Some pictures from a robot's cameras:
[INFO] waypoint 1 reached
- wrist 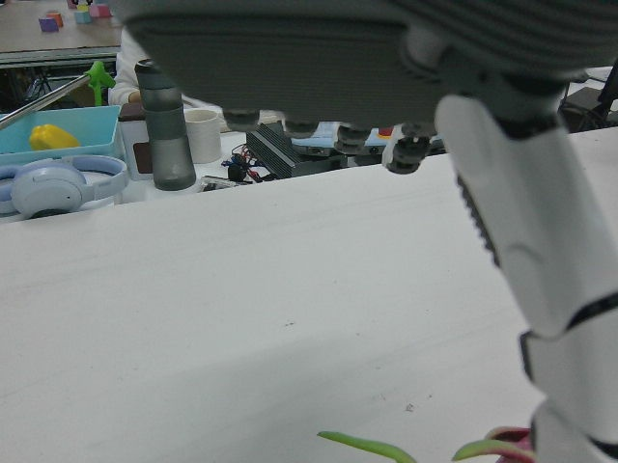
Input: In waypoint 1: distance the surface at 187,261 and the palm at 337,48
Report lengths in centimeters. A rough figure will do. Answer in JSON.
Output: {"value_cm": 48}
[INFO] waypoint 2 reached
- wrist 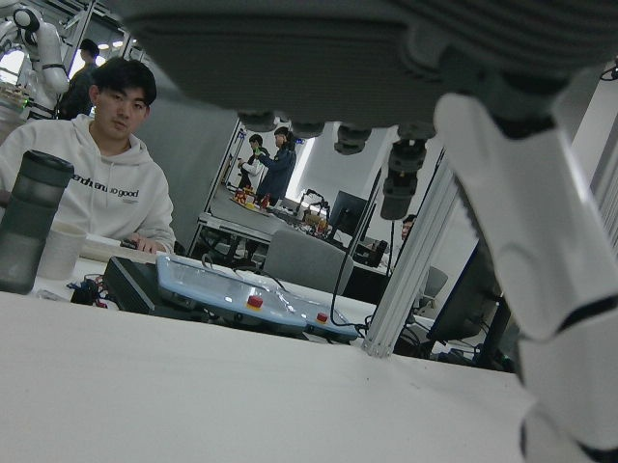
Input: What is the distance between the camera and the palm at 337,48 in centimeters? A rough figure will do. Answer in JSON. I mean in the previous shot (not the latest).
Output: {"value_cm": 8}
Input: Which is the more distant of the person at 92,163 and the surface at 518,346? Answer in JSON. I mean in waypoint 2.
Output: {"value": "person at 92,163"}
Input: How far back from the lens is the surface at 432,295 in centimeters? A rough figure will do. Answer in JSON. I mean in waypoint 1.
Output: {"value_cm": 49}
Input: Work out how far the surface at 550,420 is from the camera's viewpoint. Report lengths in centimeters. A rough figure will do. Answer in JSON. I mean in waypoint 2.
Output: {"value_cm": 8}
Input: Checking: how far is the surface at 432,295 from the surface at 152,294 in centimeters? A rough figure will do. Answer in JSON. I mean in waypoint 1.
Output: {"value_cm": 31}
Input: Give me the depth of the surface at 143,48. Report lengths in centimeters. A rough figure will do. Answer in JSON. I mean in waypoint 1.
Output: {"value_cm": 9}
